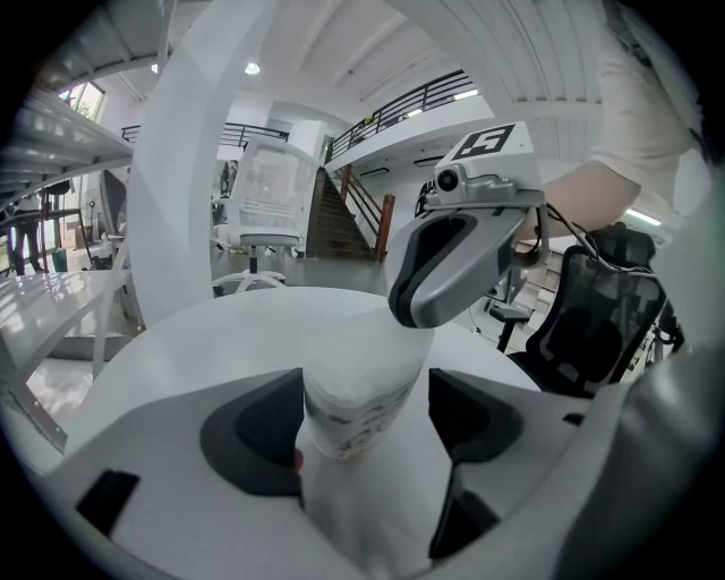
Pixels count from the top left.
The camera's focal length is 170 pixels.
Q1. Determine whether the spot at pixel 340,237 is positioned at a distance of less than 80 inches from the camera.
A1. no

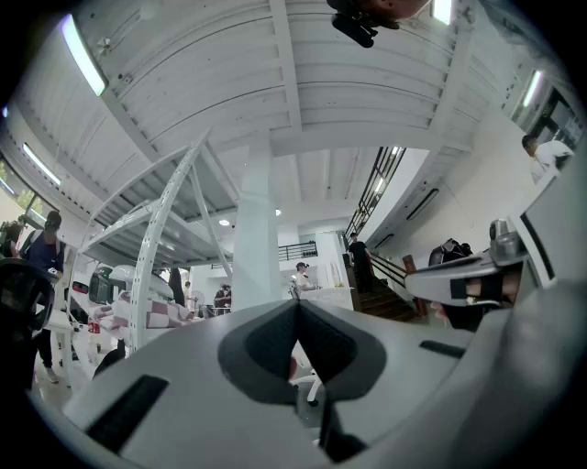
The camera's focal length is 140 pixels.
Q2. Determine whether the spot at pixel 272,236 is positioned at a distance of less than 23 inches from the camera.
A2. no

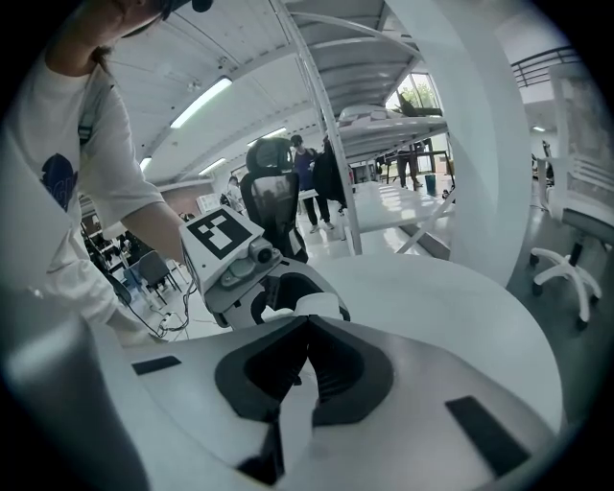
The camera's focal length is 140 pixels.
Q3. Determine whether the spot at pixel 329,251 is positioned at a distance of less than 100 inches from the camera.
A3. yes

